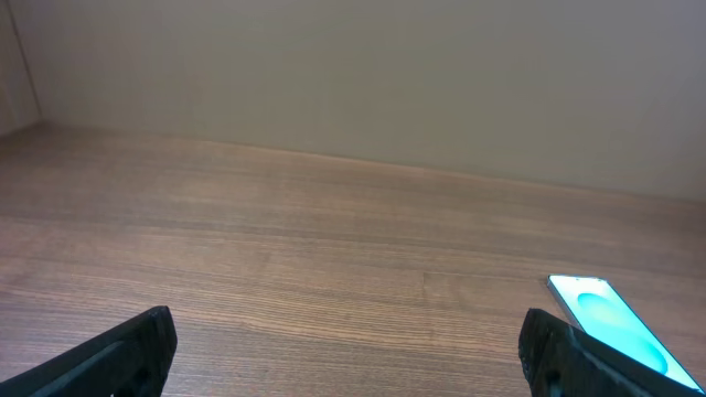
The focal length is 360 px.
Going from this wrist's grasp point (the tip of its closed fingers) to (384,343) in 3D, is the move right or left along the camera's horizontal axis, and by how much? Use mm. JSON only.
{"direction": "right", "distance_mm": 26}

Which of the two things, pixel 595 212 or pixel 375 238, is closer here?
pixel 375 238

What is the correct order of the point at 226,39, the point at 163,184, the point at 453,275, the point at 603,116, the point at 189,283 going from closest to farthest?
the point at 189,283 < the point at 453,275 < the point at 163,184 < the point at 226,39 < the point at 603,116

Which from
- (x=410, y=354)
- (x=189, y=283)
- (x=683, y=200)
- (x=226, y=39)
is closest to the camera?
(x=410, y=354)

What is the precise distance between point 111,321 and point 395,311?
23.5 centimetres

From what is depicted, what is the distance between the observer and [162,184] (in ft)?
1.537

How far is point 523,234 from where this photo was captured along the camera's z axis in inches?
18.53

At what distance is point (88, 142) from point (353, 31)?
0.442 meters

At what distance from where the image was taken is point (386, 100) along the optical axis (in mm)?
570

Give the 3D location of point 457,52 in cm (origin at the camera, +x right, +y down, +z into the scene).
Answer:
(15.5, -22.0, 53.2)

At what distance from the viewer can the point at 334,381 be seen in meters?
0.262

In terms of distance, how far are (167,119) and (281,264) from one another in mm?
385

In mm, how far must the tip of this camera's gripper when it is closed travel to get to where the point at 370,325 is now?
228

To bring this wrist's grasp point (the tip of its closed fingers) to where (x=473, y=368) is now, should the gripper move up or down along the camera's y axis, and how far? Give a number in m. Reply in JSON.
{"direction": "down", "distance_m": 0.101}

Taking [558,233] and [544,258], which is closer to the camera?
[544,258]

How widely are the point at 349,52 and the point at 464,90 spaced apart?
0.622ft

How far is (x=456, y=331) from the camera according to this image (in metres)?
0.315

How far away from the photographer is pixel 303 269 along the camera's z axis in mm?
362

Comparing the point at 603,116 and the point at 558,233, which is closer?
the point at 558,233

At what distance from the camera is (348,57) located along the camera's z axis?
21.25 inches

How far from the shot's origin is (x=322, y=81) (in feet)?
1.832

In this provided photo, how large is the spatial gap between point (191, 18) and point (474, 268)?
0.519 metres

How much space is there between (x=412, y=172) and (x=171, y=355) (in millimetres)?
534

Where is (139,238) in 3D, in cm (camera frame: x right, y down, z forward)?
(-22.4, 4.1, 37.2)

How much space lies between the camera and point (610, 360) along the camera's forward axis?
0.219 ft

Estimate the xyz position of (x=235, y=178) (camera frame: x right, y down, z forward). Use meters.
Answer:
(-0.168, -0.031, 0.508)

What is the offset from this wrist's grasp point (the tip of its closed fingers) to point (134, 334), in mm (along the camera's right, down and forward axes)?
(-46, -5, -19)
